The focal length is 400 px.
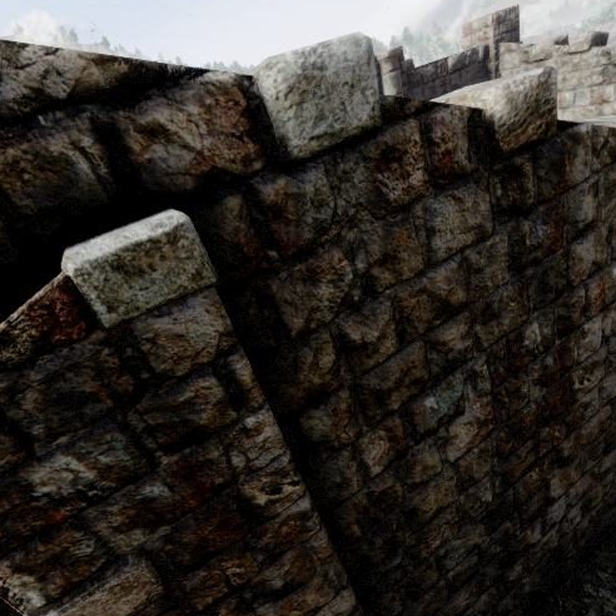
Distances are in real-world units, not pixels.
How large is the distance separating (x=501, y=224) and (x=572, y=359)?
2.01m

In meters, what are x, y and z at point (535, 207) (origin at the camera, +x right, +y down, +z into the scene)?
(1.75, -0.77, 3.06)

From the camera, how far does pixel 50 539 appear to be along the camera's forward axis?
1.62 m

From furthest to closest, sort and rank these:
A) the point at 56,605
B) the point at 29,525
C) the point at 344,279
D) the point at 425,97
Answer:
the point at 425,97 → the point at 344,279 → the point at 56,605 → the point at 29,525

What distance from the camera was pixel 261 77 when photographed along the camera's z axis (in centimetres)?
186

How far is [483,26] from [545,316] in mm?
14220

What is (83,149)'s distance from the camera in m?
1.66

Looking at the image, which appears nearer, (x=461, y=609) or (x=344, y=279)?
(x=344, y=279)

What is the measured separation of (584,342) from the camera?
3.98 metres

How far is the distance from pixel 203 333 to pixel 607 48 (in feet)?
47.9

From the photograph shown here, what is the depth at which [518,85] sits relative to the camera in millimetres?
2555

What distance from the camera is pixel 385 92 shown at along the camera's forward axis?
12.2 meters

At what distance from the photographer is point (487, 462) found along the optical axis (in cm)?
377

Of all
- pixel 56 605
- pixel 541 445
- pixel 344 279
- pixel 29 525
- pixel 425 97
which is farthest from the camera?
pixel 425 97

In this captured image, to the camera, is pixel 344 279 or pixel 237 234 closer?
pixel 237 234

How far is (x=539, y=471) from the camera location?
4.32 meters

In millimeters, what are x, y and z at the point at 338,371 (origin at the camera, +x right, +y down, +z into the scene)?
(204, 417, 2591)

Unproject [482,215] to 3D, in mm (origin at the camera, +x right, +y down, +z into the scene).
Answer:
(1234, -642, 2815)

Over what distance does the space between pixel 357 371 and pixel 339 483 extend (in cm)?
90

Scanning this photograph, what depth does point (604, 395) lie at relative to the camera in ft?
14.9

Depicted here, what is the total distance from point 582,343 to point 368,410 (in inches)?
105

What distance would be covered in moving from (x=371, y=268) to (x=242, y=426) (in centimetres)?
123

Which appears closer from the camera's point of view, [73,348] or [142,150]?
[73,348]
